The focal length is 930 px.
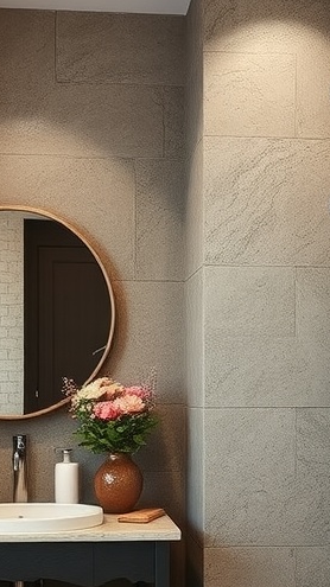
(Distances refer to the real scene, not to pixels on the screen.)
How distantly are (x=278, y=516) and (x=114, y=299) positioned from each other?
0.97 metres

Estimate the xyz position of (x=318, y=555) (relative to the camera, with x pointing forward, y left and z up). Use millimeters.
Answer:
(2881, -490, -830)

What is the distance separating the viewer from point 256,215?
2984mm

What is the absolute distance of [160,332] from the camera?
3.35 metres

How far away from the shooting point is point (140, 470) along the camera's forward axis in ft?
10.6

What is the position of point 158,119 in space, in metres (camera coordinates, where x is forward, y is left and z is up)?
(3.44, 0.02, 0.62)

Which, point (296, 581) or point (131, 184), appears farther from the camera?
point (131, 184)

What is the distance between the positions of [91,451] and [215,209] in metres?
0.92

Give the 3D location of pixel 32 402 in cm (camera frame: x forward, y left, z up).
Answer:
(323, 46, -38)

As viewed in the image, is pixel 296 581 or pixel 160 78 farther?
pixel 160 78

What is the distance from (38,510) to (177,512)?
0.52 meters

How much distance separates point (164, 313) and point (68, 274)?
371 mm

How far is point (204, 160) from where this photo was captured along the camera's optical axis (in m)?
2.99

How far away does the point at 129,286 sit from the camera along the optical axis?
132 inches

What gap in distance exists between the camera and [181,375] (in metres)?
3.34

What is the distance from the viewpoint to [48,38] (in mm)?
3420

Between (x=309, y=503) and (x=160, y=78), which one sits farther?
(x=160, y=78)

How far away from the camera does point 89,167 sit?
338 centimetres

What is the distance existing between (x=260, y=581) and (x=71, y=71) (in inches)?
74.2

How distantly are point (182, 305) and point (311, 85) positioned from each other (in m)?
0.86

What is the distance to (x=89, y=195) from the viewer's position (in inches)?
133
